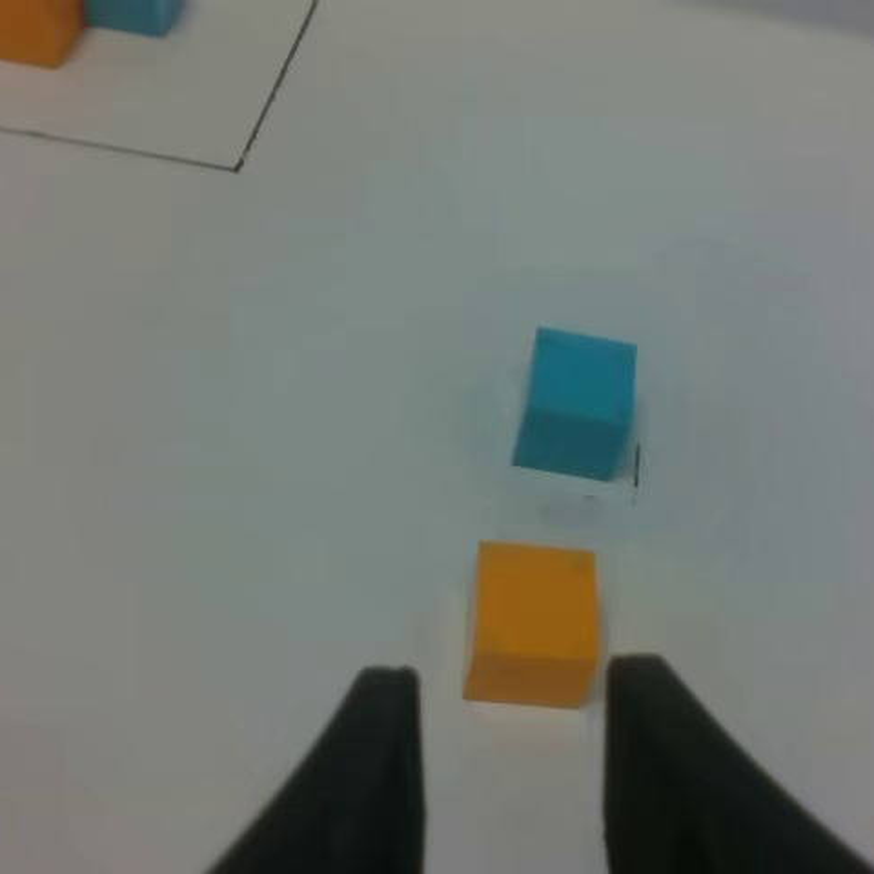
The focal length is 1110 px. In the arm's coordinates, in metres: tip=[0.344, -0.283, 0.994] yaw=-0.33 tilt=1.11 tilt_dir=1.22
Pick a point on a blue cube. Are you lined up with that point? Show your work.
Blue cube: at (576, 401)
Going straight down, the gripper lands: below the picture
Gap right in the picture ≈ 0.059 m
Gap up in the picture ≈ 0.223 m
Picture right, in the arm's axes = (cos(yaw), sin(yaw)) = (cos(-0.33), sin(-0.33)) = (0.946, -0.324)
Picture up, in the arm's axes = (-sin(yaw), cos(yaw)) = (0.324, 0.946)
Move = gap right × picture right + gap up × picture up = 0.059 × (0.946, -0.324) + 0.223 × (0.324, 0.946) = (0.128, 0.192) m
Target = tip + move = (0.344, -0.283) + (0.128, 0.192) = (0.472, -0.091) m
Length of the move = √(0.128² + 0.192²) = 0.231 m
Lined up (within 0.02 m)? 0.231 ≥ 0.02, so no
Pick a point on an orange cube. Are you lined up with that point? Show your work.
Orange cube: at (534, 623)
Going straight down, the gripper lands: below the picture
Gap right in the picture ≈ 0.038 m
Gap up in the picture ≈ 0.128 m
Picture right, in the arm's axes = (cos(yaw), sin(yaw)) = (cos(-0.33), sin(-0.33)) = (0.946, -0.324)
Picture up, in the arm's axes = (-sin(yaw), cos(yaw)) = (0.324, 0.946)
Move = gap right × picture right + gap up × picture up = 0.038 × (0.946, -0.324) + 0.128 × (0.324, 0.946) = (0.077, 0.109) m
Target = tip + move = (0.344, -0.283) + (0.077, 0.109) = (0.421, -0.174) m
Length of the move = √(0.077² + 0.109²) = 0.133 m
Lined up (within 0.02 m)? 0.133 ≥ 0.02, so no
